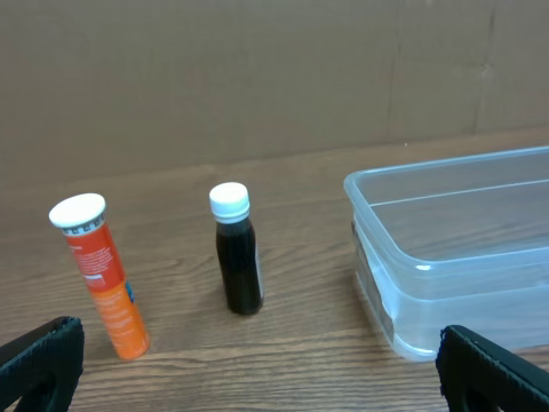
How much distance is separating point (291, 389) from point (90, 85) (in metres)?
0.51

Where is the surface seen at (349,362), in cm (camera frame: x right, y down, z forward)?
(5.5, 11.4, 27.3)

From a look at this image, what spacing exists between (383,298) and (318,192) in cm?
25.5

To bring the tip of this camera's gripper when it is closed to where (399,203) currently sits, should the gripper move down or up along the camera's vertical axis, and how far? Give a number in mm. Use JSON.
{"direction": "up", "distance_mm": 37}

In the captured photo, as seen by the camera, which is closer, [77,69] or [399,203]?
[399,203]

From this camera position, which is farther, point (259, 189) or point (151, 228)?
point (259, 189)

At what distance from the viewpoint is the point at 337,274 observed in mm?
355

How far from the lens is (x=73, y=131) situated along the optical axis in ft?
1.89

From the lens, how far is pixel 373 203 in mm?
325

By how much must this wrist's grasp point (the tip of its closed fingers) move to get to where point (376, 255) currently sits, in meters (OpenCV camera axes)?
(0.074, 0.000, 0.160)

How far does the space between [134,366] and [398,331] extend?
0.653ft

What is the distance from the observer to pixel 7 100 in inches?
21.53

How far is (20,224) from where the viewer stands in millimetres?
492

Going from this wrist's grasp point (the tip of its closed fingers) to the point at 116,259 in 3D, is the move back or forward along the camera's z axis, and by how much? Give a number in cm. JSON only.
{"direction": "forward", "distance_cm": 15.4}

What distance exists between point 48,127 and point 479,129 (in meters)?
0.70

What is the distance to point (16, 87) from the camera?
0.54 meters

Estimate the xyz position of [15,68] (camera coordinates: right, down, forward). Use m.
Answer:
(-0.380, -0.202, 0.526)

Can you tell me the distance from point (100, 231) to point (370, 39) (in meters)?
0.48

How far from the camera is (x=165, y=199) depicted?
52.1cm

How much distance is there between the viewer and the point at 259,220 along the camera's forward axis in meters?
0.45

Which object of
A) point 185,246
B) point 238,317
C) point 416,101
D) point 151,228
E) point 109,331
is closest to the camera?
point 109,331

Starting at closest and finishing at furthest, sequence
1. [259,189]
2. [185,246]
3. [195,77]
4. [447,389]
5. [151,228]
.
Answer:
1. [447,389]
2. [185,246]
3. [151,228]
4. [259,189]
5. [195,77]

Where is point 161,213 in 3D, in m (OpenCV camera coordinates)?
(-0.149, 0.010, 0.486)

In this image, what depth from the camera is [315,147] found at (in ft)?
2.04

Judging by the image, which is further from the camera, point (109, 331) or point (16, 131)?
point (16, 131)

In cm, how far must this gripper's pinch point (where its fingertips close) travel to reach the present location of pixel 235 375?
19.7

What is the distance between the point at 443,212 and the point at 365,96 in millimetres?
305
